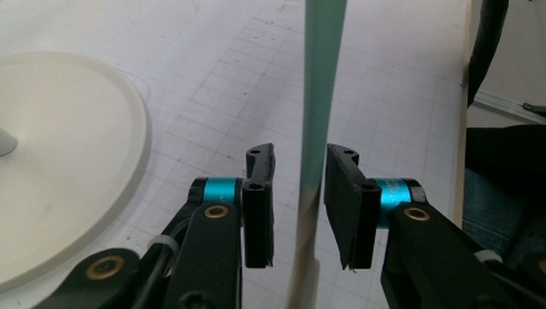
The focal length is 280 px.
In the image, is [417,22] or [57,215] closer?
[57,215]

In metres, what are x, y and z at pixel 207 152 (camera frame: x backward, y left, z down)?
(-0.229, 0.054, -0.001)

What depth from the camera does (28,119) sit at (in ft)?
0.731

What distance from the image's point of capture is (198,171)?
0.220 meters

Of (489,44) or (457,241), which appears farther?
(489,44)

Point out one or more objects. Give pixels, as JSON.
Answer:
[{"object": "handle", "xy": [318, 97]}]

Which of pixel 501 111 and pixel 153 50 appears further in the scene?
pixel 501 111

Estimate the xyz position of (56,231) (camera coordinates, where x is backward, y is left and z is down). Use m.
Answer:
(-0.182, 0.142, 0.050)

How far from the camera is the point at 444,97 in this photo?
27.6 centimetres

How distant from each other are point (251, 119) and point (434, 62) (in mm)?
212

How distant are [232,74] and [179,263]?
0.798 feet

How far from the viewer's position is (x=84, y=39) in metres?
0.288

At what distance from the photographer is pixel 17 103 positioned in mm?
229

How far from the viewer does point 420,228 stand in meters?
0.066

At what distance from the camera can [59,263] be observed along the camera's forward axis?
0.589 feet

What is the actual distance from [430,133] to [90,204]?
11.08 inches

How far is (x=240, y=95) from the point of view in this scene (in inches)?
10.30
